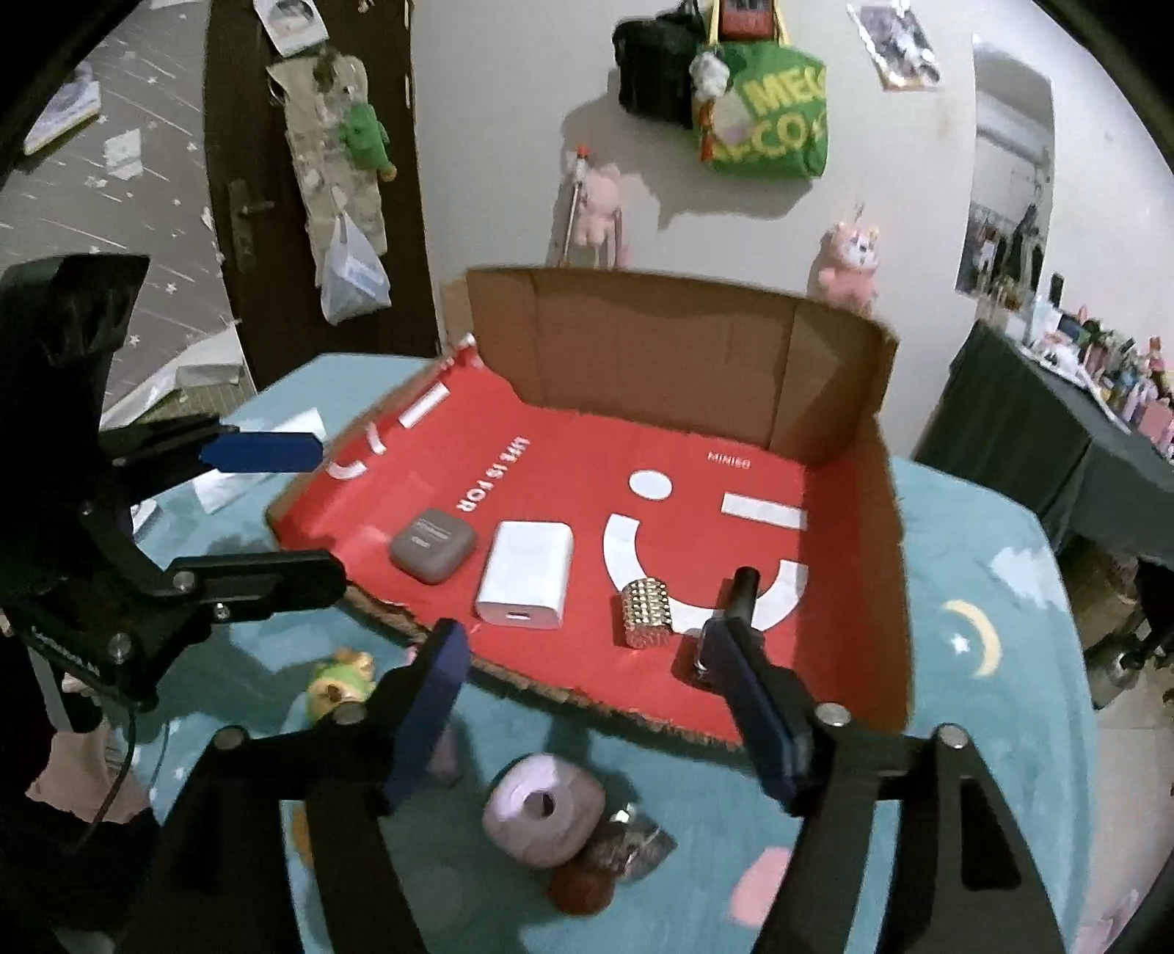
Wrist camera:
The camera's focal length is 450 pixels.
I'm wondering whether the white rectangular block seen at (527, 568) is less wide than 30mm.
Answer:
No.
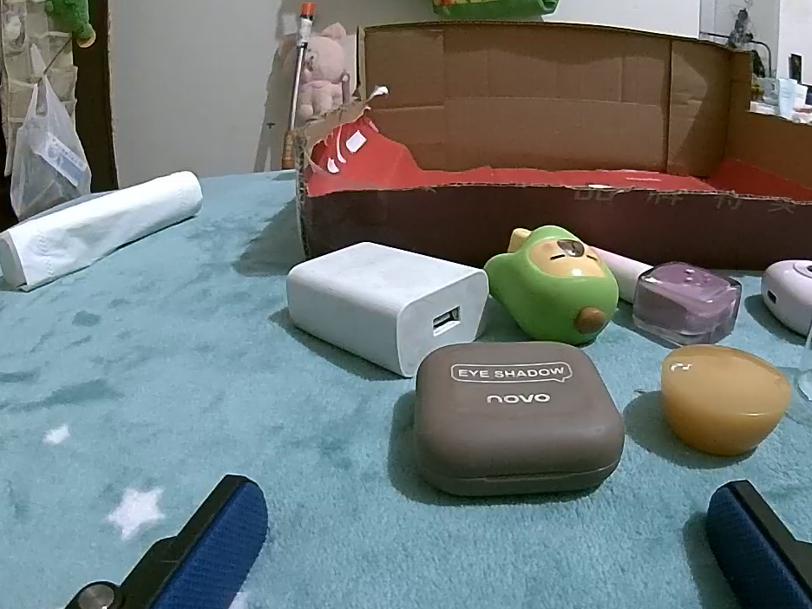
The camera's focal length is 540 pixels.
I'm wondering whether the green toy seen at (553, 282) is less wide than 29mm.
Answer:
No.
